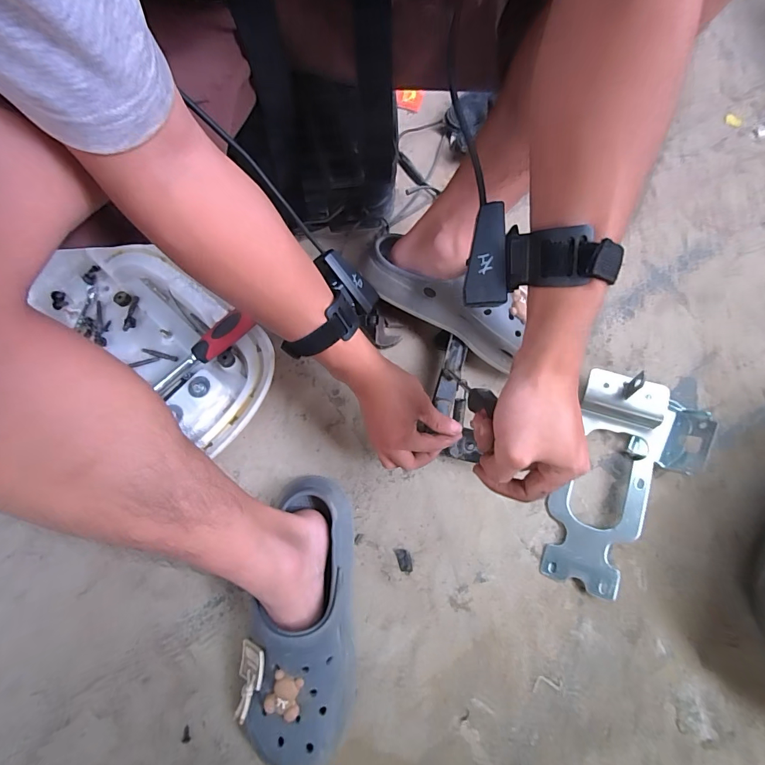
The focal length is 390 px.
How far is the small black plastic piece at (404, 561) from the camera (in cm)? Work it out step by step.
Edges: (400, 548), (409, 574)
True size ~ 3.3 cm
Size in pixels = sqrt((409 - 400)**2 + (574 - 548)**2) = 28 px
Distance = focal length * true size / size in pixels = 390 * 3.3 / 28 = 46.0 cm
